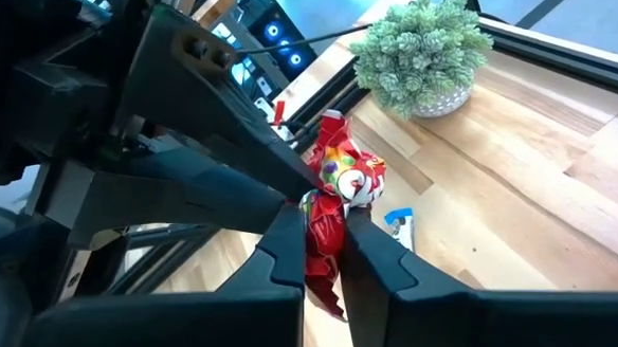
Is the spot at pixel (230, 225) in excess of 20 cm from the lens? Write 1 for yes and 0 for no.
0

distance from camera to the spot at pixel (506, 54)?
44.5 cm

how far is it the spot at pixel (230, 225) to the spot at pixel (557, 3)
186.8 cm

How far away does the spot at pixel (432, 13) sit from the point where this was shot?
37.0 cm

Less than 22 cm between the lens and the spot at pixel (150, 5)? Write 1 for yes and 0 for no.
1

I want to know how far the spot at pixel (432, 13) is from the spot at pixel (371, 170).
32.9 cm

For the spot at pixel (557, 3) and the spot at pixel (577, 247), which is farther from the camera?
The spot at pixel (557, 3)

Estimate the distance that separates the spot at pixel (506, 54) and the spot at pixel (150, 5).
47.0 cm

